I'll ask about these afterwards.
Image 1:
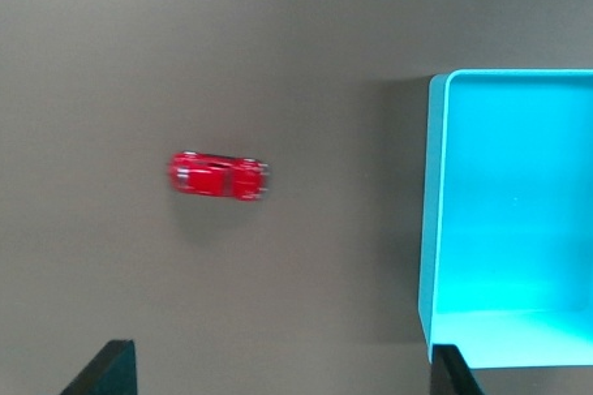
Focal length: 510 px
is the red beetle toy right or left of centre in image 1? Left.
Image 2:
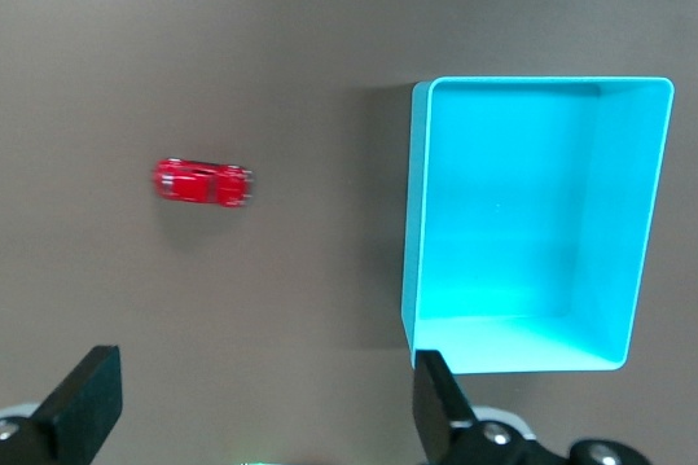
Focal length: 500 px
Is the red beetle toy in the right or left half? Left.
